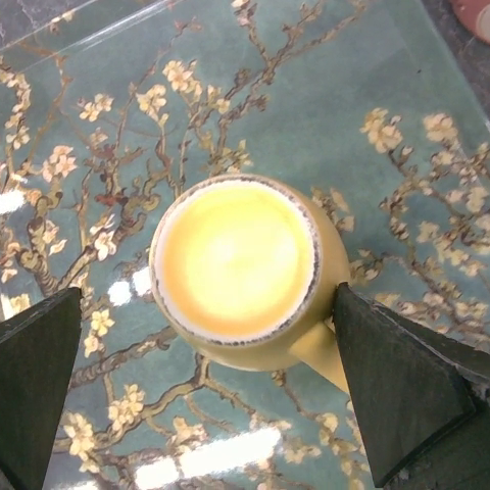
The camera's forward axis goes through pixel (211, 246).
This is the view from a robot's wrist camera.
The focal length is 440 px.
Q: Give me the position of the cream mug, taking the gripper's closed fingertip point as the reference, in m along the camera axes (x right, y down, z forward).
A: (0.013, -0.015, -0.009)
